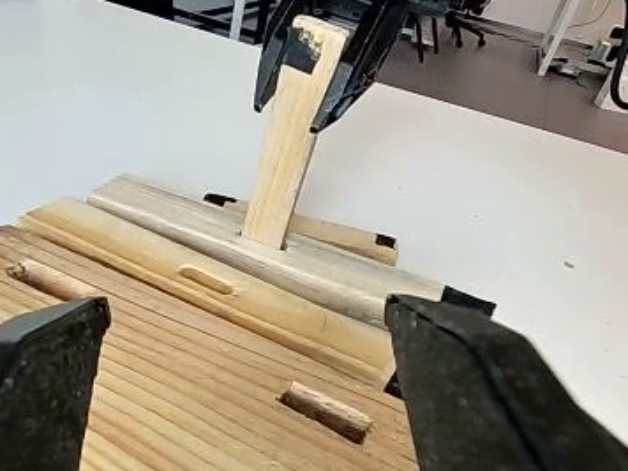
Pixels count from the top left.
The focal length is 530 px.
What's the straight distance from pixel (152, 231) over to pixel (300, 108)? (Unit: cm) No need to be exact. 9
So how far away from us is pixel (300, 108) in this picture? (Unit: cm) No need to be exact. 26
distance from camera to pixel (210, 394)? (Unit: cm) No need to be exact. 18
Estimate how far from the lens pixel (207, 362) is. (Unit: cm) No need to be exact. 20
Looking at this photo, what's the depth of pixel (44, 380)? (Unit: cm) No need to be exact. 7
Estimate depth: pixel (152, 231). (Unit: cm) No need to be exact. 26
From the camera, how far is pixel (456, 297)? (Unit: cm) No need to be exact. 31
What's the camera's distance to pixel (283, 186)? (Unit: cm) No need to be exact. 27
